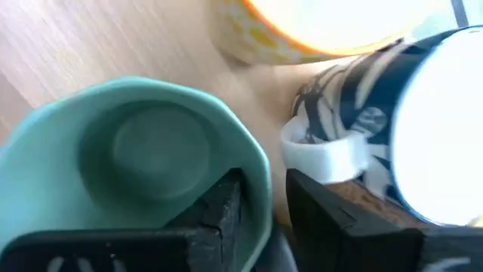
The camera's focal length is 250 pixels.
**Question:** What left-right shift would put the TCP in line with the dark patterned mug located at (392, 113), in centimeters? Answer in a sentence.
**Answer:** That's 4.5 cm to the right.

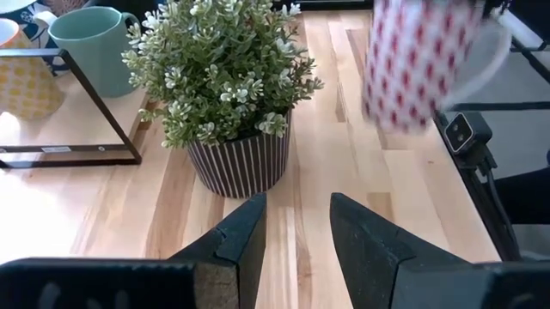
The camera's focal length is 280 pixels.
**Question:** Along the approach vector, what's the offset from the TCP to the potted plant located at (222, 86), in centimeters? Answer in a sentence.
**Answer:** That'd be 12.5 cm.

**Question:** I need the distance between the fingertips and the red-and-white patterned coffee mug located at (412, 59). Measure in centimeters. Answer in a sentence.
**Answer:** The fingertips are 17.8 cm from the red-and-white patterned coffee mug located at (412, 59).

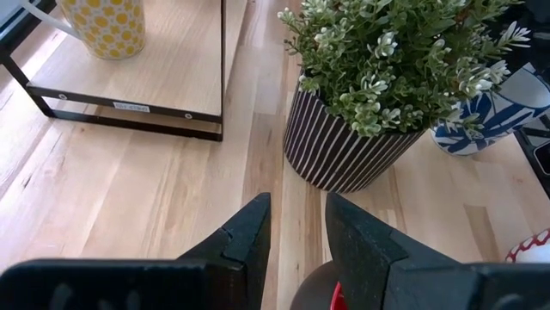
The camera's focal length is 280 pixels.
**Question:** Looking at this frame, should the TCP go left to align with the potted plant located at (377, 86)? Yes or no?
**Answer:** no

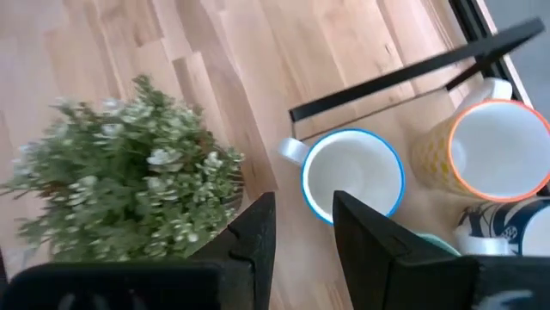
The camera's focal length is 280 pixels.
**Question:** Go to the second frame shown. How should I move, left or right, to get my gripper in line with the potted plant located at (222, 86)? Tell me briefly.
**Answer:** Going by the photo, left.

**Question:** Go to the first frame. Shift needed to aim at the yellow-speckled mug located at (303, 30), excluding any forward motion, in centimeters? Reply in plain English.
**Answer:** 0.7 cm to the right and 6.0 cm up in the tool frame.

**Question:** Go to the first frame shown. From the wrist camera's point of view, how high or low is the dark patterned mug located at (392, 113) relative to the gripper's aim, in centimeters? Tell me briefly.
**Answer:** Roughly 3.1 cm up.

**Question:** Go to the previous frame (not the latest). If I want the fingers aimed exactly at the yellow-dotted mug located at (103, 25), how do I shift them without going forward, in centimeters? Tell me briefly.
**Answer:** About 18.9 cm to the left and 8.6 cm up.

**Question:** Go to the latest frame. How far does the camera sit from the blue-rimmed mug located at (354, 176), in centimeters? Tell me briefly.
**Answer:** 24.9 cm, roughly.

